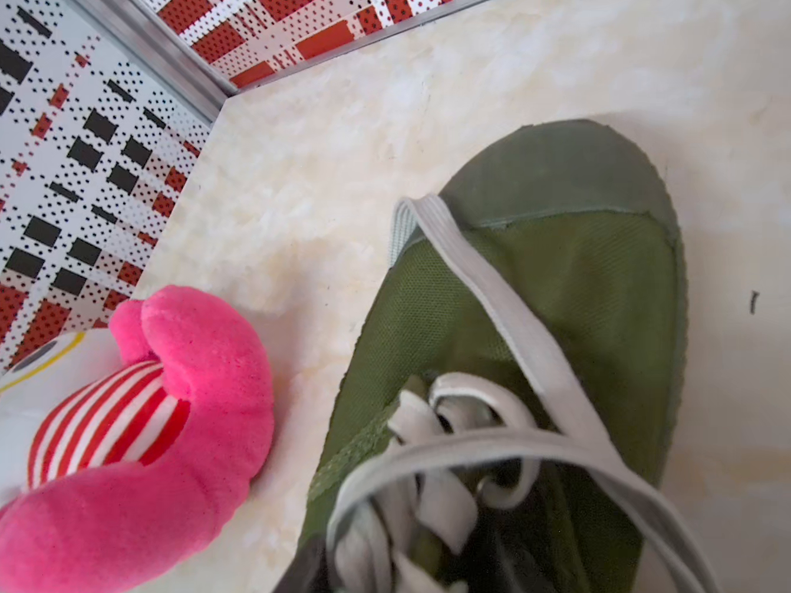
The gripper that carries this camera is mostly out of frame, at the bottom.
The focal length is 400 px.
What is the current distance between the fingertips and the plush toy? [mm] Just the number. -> 133
